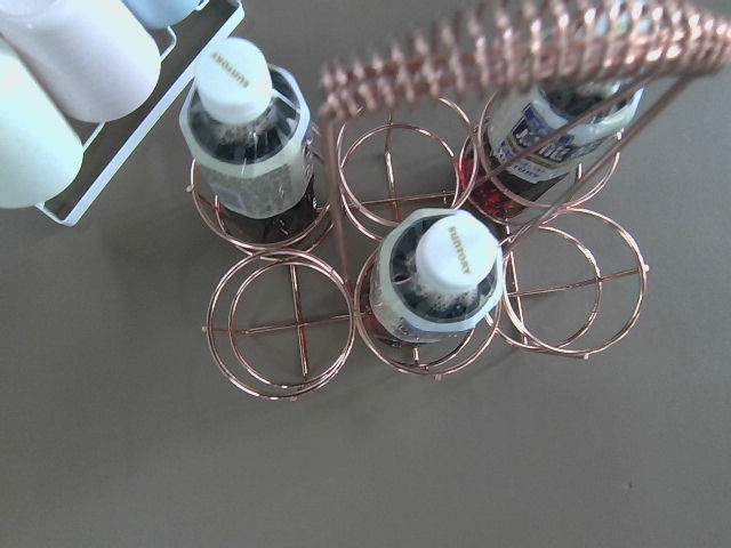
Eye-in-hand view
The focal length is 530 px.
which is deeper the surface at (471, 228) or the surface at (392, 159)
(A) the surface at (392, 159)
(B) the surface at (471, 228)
A
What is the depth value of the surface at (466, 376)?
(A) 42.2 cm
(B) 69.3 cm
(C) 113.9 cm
A
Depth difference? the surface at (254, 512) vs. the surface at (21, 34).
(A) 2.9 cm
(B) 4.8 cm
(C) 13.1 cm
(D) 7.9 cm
C
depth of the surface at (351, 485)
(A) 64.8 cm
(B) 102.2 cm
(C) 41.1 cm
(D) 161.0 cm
C
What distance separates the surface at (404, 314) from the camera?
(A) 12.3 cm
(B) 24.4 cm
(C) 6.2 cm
B
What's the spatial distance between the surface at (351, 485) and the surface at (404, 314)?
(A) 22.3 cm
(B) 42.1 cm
A
